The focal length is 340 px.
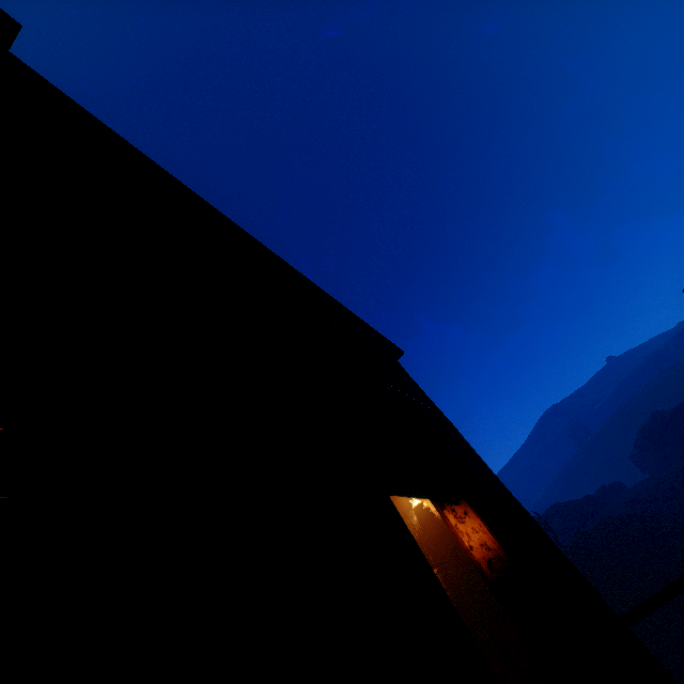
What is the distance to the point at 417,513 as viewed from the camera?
21.5 ft

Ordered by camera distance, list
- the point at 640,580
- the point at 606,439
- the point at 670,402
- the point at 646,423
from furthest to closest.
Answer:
the point at 606,439 → the point at 670,402 → the point at 646,423 → the point at 640,580

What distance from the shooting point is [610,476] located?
62.8 m

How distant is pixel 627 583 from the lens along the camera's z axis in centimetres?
1980

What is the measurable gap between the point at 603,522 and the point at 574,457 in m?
53.9

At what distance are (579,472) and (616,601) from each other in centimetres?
6278

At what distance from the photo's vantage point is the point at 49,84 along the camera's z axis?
329cm

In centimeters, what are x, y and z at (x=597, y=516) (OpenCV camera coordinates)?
(2734, 1867, 3653)

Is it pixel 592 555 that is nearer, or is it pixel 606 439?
pixel 592 555

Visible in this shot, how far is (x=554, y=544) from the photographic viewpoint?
5176 millimetres

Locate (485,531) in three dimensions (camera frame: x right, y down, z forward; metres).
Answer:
(1.30, 1.71, 3.09)

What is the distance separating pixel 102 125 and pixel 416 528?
7.57 m

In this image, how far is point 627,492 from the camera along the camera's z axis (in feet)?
123

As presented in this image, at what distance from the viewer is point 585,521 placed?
123ft

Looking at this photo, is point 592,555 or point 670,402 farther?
point 670,402

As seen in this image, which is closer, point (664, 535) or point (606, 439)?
point (664, 535)

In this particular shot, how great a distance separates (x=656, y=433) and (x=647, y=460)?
17.9 ft

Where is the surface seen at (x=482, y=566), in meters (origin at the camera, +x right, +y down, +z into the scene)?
(1.24, 1.98, 3.01)

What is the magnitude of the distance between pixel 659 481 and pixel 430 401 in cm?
4401

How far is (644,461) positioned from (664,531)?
29286 millimetres

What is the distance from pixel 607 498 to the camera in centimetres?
4084

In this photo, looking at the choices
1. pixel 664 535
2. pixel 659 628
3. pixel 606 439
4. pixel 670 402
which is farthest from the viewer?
pixel 606 439

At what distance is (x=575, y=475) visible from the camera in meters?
70.9
